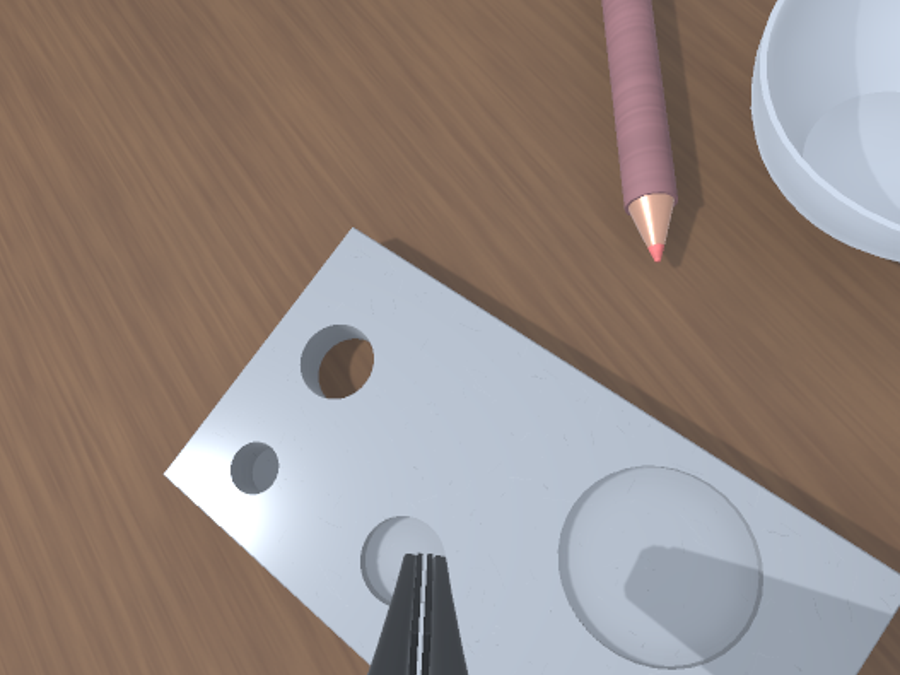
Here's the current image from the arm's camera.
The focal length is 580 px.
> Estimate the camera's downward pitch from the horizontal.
71°
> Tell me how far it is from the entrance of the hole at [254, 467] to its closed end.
13 mm
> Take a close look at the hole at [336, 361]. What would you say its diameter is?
22 mm
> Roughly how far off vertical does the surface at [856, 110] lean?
90°
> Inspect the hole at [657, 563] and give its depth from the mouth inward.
3 mm
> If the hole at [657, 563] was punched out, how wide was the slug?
46 mm
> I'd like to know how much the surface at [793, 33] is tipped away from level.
64°
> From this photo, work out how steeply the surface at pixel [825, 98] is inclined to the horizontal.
41°
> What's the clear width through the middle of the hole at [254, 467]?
15 mm
